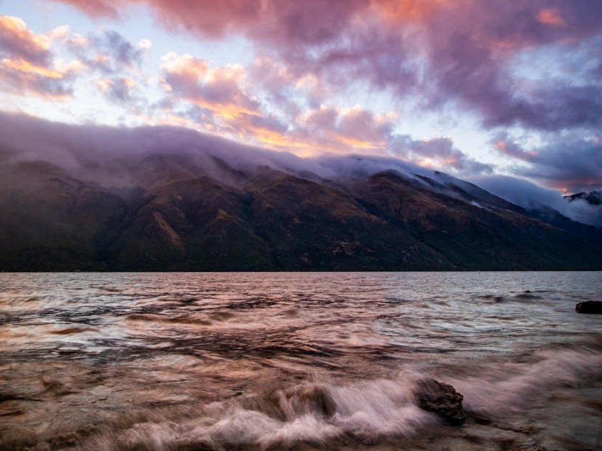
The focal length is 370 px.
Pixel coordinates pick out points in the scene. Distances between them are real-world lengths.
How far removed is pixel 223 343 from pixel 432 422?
1353 cm

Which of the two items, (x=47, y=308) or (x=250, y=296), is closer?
(x=47, y=308)

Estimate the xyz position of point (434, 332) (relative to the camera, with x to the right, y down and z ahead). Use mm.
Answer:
(9146, 7387, 25424)

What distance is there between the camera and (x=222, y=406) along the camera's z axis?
10.6 m

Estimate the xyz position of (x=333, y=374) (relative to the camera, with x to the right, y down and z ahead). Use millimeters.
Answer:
(1259, 5732, 14246)

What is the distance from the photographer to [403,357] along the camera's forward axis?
58.2 ft

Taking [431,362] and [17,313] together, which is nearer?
[431,362]

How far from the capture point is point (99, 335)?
2302cm

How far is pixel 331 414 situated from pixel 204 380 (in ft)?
16.7

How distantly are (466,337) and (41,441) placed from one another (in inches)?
898

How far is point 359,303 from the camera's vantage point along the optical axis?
47.6m

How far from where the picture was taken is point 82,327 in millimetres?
25513

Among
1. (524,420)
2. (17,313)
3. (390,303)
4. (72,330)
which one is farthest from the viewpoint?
(390,303)

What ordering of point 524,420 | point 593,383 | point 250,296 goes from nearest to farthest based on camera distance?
point 524,420, point 593,383, point 250,296

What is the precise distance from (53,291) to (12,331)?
5512 centimetres

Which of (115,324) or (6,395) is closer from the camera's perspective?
(6,395)

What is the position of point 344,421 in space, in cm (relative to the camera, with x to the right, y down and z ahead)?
(117, 534, 1011)

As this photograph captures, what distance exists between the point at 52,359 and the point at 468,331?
2496cm

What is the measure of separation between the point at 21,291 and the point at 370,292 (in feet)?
215

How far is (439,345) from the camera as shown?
68.9 ft

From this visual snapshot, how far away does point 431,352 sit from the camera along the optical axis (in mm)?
18926

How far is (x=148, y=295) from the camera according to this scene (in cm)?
6108

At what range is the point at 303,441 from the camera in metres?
8.76
